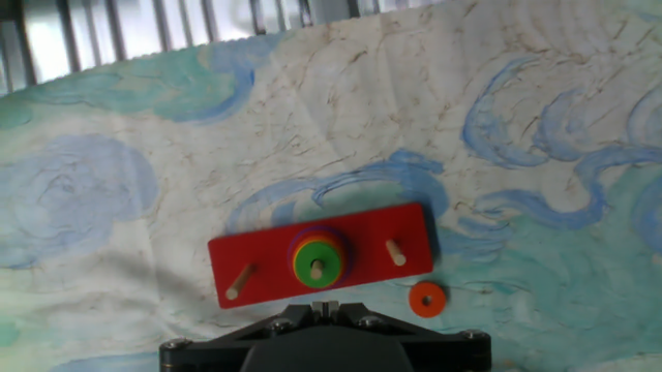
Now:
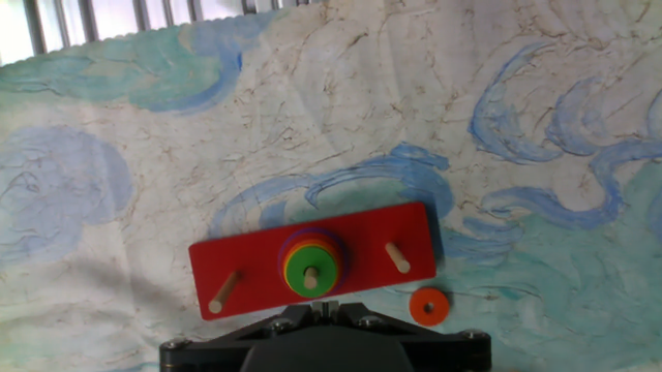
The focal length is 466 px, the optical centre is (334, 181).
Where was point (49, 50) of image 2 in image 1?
[83, 68]
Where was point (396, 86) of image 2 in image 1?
[394, 97]
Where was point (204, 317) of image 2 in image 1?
[221, 306]
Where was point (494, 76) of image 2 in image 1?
[484, 88]
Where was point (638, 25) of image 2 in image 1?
[616, 41]
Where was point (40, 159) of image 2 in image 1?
[75, 163]
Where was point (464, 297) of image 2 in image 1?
[460, 291]
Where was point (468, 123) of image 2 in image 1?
[460, 131]
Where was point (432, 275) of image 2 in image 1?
[430, 270]
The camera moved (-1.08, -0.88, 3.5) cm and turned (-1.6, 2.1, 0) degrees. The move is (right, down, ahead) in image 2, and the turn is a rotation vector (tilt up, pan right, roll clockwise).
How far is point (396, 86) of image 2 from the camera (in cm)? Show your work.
In image 1: (394, 97)
Lens distortion: small
Without the rotation = (394, 97) rotated by (1.6, -2.1, 0) degrees = (377, 84)
Parallax in x = 377 - 396 = -19 px
Pixels from centre = 377 - 334 = 43 px
Depth = (focal length × move right - pixels from centre × move ahead) / parallax = (466 × (-1.08) - 43 × 3.5) / (-19) = (-503.28 - 150.5) / (-19) = -653.78 / (-19) = 34.4 cm
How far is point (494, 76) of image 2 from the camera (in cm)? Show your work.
In image 1: (484, 88)
Lens distortion: small
Without the rotation = (484, 88) rotated by (1.6, -2.1, 0) degrees = (466, 75)
Parallax in x = 466 - 494 = -28 px
Pixels from centre = 466 - 334 = 132 px
Depth = (focal length × move right - pixels from centre × move ahead) / parallax = (466 × (-1.08) - 132 × 3.5) / (-28) = (-503.28 - 462) / (-28) = -965.28 / (-28) = 34.5 cm
